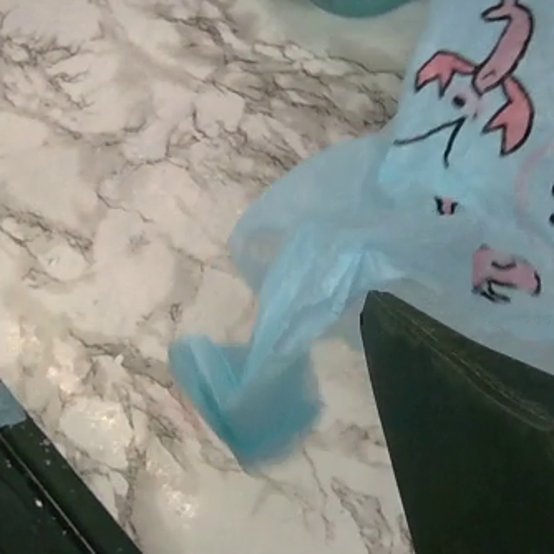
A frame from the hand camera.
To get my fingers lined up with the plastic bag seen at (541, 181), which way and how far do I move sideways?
right: 14.8cm
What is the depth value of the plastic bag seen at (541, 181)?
26.5cm
